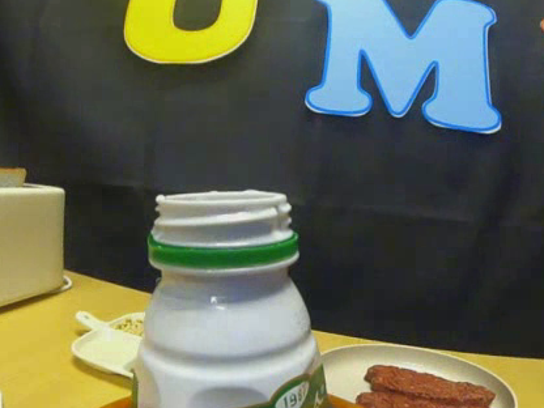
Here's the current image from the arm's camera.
From where the picture was taken, the plate near (496, 389) is about 30.0 cm away.
Of the point at (177, 16) and the small white dish near (103, 344), the one with the larger depth is the point at (177, 16).
Depth-wise, of the point at (145, 361) and the point at (373, 34), the nearer is the point at (145, 361).
